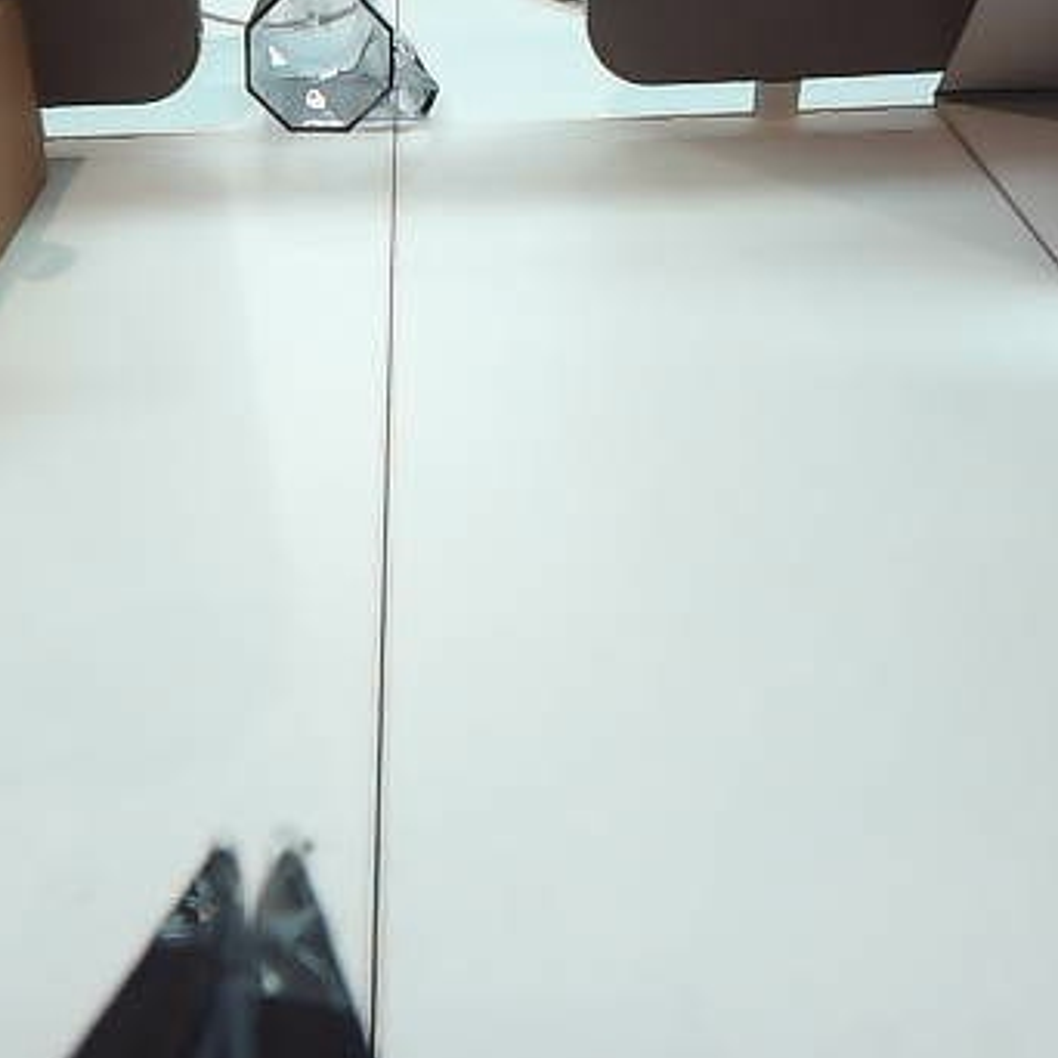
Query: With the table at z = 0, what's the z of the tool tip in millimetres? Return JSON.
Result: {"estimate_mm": 165}
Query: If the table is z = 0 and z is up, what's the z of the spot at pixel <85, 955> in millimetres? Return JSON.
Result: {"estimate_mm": 0}
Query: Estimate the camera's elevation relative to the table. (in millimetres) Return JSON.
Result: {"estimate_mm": 242}
